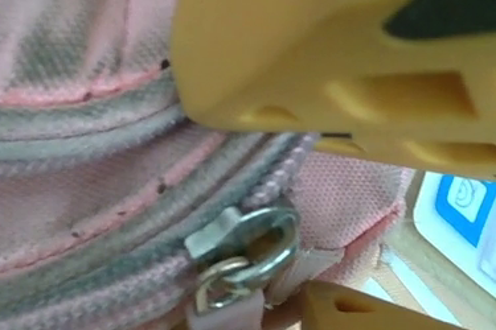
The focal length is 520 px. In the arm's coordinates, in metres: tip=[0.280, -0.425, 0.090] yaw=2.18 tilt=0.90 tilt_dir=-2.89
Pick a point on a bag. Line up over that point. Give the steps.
Bag: at (23, 193)
Spot straight below the gripper: (241, 305)
Error right in the image ≈ -0.039 m
Error up in the image ≈ 0.012 m
Image right, in the arm's axes = (cos(yaw), sin(yaw)) = (cos(2.18), sin(2.18)) = (-0.572, 0.820)
Image up, in the arm's axes = (-sin(yaw), cos(yaw)) = (-0.820, -0.572)
Move = error right * image right + error up * image up = -0.039 * (-0.572, 0.820) + 0.012 * (-0.820, -0.572) = (0.012, -0.039) m
Goal = tip + move = (0.280, -0.425) + (0.012, -0.039) = (0.292, -0.464) m
Length of the move = sqrt(0.012^2 + (-0.039)^2) = 0.041 m
Already lined up (within 0.02 m)? 0.041 >= 0.02, so no
